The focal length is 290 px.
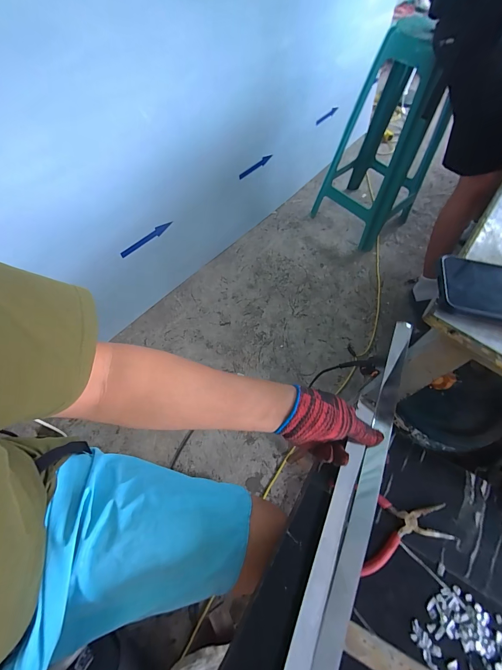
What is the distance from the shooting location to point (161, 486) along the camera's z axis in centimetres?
44.8

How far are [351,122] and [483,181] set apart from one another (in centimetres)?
61.5

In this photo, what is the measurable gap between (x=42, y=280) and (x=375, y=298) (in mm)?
1289

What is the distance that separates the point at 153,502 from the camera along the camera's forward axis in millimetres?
421

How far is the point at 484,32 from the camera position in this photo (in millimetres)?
815

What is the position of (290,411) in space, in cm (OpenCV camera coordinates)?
(4.8, 9.3, 35.6)

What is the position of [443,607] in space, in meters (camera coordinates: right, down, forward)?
(0.220, 0.312, 0.337)

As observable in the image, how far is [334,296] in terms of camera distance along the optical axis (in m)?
1.295

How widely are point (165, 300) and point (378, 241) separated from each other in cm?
105.0

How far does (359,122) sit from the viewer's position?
5.964 feet

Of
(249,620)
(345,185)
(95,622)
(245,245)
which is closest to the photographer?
(249,620)

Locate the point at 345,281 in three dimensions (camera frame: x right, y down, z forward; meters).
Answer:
(0.429, -0.246, 1.339)

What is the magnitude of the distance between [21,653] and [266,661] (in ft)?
0.955

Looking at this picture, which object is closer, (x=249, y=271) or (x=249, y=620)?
(x=249, y=620)

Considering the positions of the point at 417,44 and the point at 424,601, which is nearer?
the point at 424,601

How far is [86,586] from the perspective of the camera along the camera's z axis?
0.394 m

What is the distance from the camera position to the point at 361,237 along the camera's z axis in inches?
56.20

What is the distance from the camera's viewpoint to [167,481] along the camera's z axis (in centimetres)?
46.4

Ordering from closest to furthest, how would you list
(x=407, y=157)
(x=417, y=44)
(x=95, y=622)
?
(x=95, y=622)
(x=417, y=44)
(x=407, y=157)

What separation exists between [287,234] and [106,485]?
130.8 centimetres

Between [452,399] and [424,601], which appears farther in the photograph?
[452,399]

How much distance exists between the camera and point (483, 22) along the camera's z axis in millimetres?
801

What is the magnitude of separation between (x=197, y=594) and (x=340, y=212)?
1610mm
